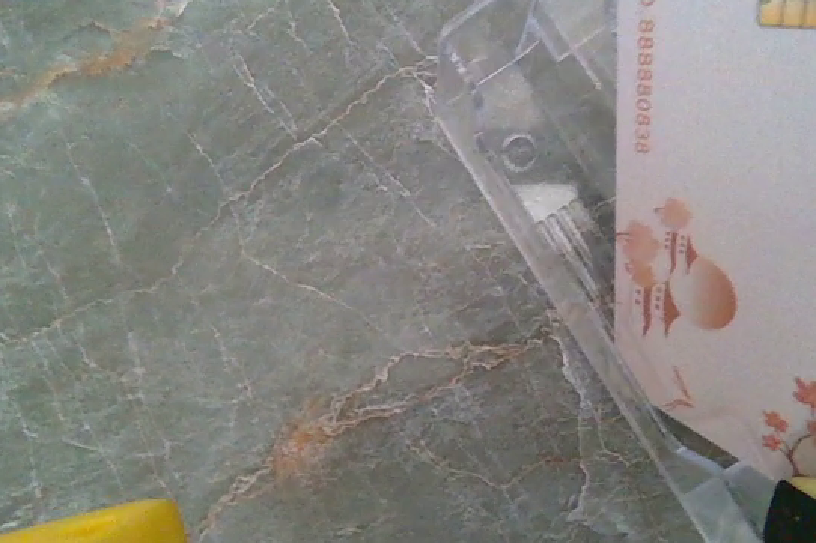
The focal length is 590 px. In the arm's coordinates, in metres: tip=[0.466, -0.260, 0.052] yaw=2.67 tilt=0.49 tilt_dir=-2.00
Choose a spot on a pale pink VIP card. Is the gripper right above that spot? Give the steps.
Pale pink VIP card: pixel (785, 91)
Spot straight below the gripper: (479, 462)
Offset right in the image ≈ 0.040 m
Offset up in the image ≈ 0.058 m
Image right, in the arm's axes = (cos(yaw), sin(yaw)) = (cos(2.67), sin(2.67)) = (-0.891, 0.454)
Image up, in the arm's axes = (-sin(yaw), cos(yaw)) = (-0.454, -0.891)
Move = offset right * image right + offset up * image up = 0.040 * (-0.891, 0.454) + 0.058 * (-0.454, -0.891) = (-0.062, -0.034) m
New position = tip + move = (0.466, -0.260) + (-0.062, -0.034) = (0.404, -0.294) m
Distance to move = sqrt((-0.062)^2 + (-0.034)^2) = 0.071 m
Lined up (within 0.02 m)? 0.071 >= 0.02, so no
